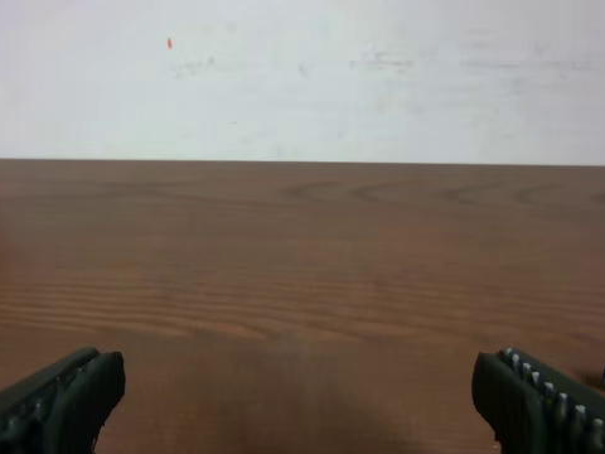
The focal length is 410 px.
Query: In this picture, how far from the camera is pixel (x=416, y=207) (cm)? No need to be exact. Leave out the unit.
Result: 50
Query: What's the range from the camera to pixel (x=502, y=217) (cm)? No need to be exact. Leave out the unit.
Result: 48
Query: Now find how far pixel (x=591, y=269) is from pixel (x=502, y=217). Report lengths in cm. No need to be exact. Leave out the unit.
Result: 11
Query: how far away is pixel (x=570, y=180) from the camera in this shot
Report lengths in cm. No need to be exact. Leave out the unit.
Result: 56
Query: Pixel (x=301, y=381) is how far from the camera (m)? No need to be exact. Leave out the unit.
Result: 0.29
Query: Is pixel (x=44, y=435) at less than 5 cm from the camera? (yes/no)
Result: No
